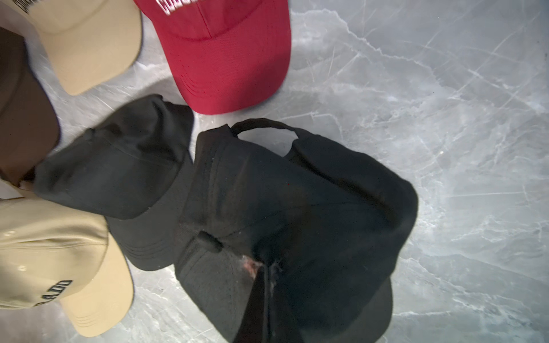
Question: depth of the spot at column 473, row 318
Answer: I'd estimate 22.3 cm.

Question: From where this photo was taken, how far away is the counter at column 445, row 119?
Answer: It's 20.7 cm away.

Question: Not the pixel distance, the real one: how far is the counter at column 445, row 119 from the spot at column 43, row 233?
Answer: Estimated: 52.6 cm.

